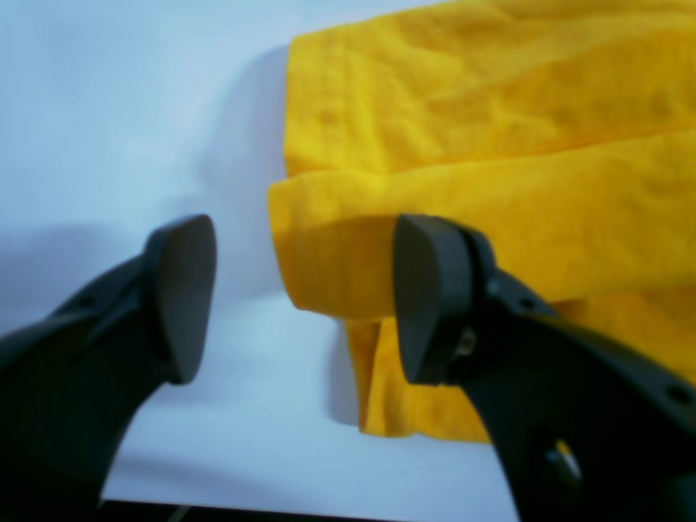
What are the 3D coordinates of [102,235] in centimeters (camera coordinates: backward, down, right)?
(-18.5, -1.3, -12.2)

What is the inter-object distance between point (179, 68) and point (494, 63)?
12.5 centimetres

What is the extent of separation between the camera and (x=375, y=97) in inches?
5.18

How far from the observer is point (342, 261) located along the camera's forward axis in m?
0.123

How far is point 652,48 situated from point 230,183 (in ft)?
0.492

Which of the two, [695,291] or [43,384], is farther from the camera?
[695,291]

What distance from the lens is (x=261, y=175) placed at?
166 millimetres

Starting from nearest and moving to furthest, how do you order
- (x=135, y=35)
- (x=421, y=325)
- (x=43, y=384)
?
(x=43, y=384)
(x=421, y=325)
(x=135, y=35)

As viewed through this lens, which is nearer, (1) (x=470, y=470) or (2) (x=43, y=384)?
(2) (x=43, y=384)

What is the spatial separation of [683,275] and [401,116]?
9.2 centimetres

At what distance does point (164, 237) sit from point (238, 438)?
14.5 cm

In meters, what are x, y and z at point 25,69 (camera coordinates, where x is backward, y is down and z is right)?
(-0.178, -0.093, -0.157)

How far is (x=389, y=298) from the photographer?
127 mm

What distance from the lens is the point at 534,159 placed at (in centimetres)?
12.4

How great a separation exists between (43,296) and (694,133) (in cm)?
27.9

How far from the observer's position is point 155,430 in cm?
20.0

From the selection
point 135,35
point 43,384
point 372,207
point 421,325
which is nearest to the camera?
point 43,384

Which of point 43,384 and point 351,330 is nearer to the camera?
point 43,384

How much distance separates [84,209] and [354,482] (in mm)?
186

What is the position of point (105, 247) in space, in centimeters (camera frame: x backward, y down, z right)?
(-18.6, -0.7, -12.1)

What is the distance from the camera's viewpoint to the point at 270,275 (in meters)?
0.172

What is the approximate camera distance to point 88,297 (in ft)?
0.239

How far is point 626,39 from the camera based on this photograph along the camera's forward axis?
121 mm
